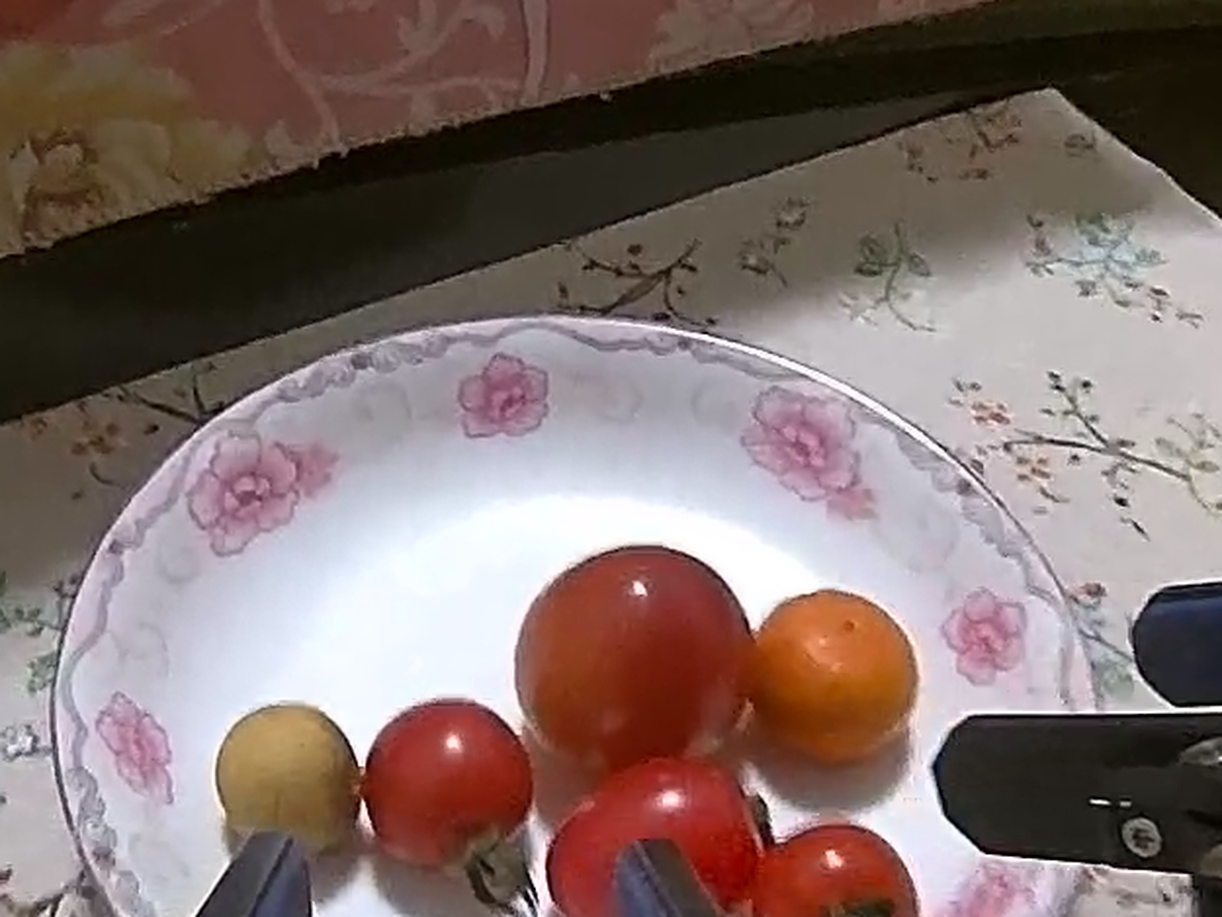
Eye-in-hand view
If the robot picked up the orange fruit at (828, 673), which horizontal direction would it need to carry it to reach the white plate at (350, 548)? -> left
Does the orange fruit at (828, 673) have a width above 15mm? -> Yep.
